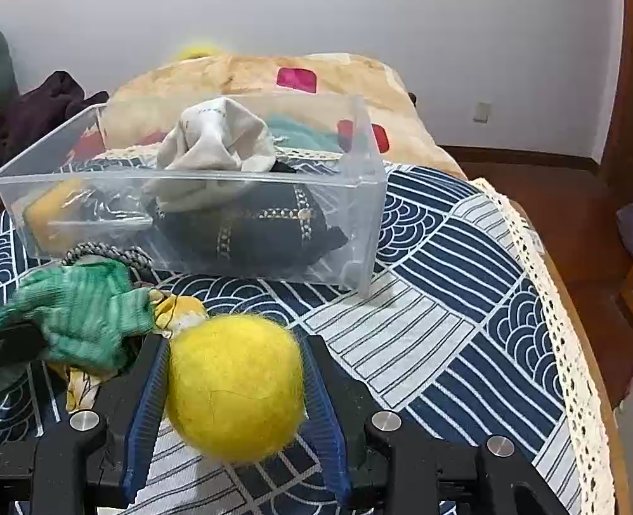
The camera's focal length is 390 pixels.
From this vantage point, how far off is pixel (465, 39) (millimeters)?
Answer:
1444 mm
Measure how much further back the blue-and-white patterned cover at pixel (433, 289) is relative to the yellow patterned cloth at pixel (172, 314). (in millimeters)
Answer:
47 mm
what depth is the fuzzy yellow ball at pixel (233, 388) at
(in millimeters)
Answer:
98 mm
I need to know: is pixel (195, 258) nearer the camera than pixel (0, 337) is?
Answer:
no
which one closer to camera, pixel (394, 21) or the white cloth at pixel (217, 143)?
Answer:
the white cloth at pixel (217, 143)
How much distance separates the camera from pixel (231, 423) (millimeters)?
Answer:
96 mm
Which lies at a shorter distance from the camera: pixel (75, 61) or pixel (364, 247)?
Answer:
pixel (364, 247)
